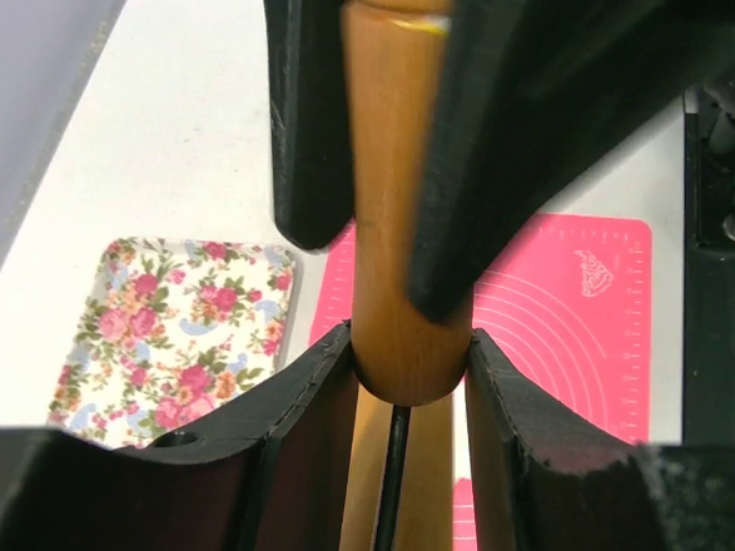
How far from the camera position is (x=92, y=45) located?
0.741 m

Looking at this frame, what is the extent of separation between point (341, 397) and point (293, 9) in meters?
0.076

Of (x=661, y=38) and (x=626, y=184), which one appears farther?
(x=626, y=184)

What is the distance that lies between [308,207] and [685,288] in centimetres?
44.3

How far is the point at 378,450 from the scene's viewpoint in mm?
131

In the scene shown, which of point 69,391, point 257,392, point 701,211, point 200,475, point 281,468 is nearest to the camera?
point 200,475

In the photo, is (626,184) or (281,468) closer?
(281,468)

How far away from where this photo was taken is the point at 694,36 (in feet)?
0.287

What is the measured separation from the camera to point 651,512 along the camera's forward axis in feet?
0.097

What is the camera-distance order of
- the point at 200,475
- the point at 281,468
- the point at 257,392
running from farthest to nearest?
1. the point at 257,392
2. the point at 281,468
3. the point at 200,475

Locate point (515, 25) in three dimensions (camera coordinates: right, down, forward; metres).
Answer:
(0.018, -0.031, 0.064)

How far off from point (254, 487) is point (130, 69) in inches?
29.44

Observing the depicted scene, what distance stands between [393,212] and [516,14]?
0.040 m

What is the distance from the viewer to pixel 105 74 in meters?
0.710

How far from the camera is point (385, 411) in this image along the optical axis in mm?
133

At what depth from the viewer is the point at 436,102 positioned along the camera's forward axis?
0.076 meters

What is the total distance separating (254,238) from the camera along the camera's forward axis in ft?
1.861

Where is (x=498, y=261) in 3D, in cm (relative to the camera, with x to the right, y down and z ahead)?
(2.2, -0.2, 8.9)

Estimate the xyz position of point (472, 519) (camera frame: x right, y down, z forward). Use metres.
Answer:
(0.083, 0.192, 0.419)

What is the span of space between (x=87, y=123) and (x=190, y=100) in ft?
0.434

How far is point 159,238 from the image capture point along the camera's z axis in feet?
1.948

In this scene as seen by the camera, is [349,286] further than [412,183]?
Yes

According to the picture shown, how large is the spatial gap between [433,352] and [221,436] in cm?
5.2
